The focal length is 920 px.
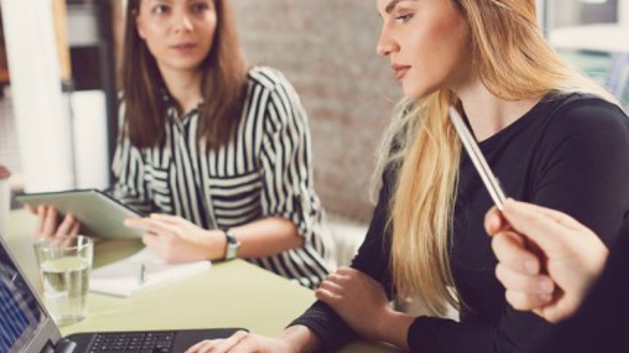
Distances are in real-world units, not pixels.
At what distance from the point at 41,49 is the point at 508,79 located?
3.44 metres

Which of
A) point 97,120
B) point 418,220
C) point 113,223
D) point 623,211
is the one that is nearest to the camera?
point 623,211

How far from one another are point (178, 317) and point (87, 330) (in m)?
0.14

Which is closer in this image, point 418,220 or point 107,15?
point 418,220

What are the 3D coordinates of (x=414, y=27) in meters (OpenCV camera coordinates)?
(0.16, -0.25, 1.50)

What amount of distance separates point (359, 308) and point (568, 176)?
356 mm

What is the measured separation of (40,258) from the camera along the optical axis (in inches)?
59.7

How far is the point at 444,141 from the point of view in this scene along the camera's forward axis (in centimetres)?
155

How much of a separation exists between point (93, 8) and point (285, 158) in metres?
3.27

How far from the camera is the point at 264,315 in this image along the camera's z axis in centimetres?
146

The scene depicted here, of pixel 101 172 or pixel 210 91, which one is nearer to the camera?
pixel 210 91

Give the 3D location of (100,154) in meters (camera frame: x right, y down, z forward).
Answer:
(-1.16, -0.12, 5.09)

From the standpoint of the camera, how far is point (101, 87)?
5229mm

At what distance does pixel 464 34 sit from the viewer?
1475mm

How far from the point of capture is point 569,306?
101 centimetres

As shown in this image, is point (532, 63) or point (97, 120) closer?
point (532, 63)

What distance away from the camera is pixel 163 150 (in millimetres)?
2315

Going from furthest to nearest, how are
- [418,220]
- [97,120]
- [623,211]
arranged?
1. [97,120]
2. [418,220]
3. [623,211]

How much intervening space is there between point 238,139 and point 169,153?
0.20 m

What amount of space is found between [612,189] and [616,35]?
1.70 meters

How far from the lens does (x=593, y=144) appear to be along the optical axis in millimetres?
1291

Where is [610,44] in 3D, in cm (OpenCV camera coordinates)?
(94, -42, 284)

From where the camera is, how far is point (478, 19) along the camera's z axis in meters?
1.45
